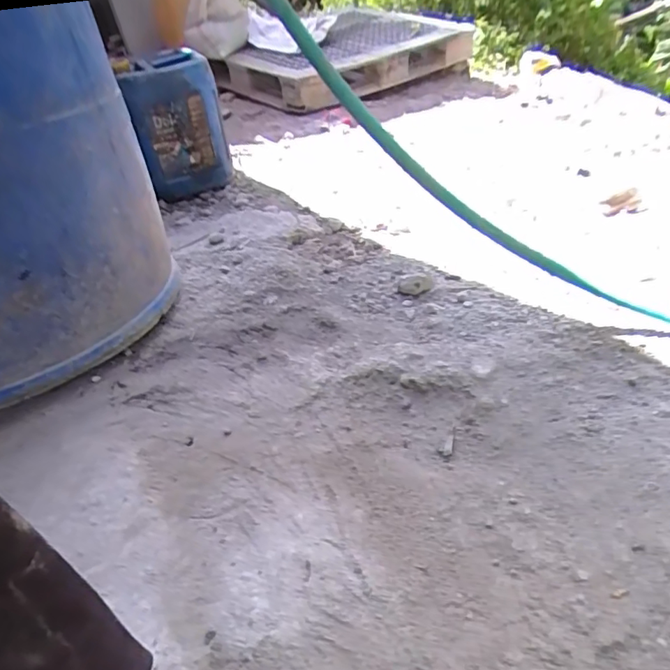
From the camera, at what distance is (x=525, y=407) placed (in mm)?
681

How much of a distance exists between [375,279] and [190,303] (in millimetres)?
351

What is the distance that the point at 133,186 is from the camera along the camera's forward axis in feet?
2.64

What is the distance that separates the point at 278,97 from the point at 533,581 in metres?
2.49

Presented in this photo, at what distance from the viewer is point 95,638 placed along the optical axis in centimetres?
28.0

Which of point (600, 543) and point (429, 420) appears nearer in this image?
point (600, 543)

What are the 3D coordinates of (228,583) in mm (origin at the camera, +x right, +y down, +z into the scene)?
(-103, 241, 503)

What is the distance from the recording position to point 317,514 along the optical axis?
0.57 metres

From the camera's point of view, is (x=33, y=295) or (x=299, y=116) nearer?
(x=33, y=295)

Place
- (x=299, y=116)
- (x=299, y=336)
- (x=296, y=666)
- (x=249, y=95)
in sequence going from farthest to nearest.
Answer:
1. (x=249, y=95)
2. (x=299, y=116)
3. (x=299, y=336)
4. (x=296, y=666)

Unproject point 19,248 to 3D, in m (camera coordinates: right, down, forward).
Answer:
(-0.395, -0.109, 0.652)

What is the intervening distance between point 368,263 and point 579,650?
0.81 m

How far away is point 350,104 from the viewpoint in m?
0.73

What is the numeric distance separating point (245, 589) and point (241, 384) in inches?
12.28

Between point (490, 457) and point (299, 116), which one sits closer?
point (490, 457)

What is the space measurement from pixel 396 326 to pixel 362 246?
0.42 meters

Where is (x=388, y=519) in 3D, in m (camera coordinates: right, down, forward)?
(0.058, 0.199, 0.562)

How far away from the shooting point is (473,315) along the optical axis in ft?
2.83

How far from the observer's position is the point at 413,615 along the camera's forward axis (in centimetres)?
47.2

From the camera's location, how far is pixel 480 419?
0.68 meters

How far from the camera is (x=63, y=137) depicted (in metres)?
0.68

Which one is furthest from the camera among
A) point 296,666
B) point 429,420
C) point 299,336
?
point 299,336

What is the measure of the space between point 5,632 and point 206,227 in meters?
1.20
